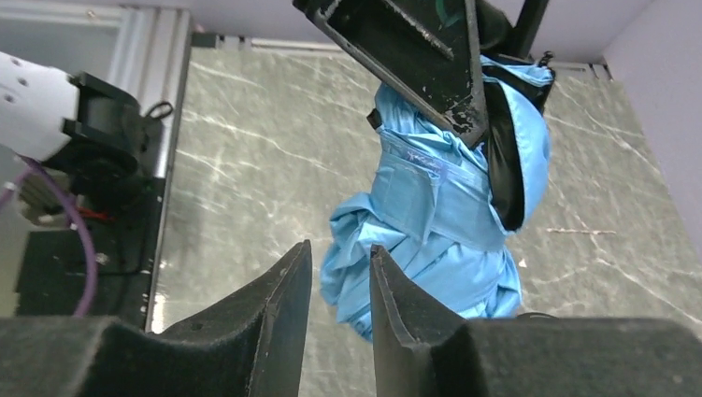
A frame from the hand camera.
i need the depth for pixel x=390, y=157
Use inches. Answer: About 7.0 in.
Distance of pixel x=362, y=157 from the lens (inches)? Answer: The camera is 21.4 in from pixel x=362, y=157.
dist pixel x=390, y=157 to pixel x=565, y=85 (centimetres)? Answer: The distance is about 61.8 cm.
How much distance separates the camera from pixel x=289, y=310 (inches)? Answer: 3.9 in, roughly.
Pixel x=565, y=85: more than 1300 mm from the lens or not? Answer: no
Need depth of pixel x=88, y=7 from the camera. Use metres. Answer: It's 0.578 m away.
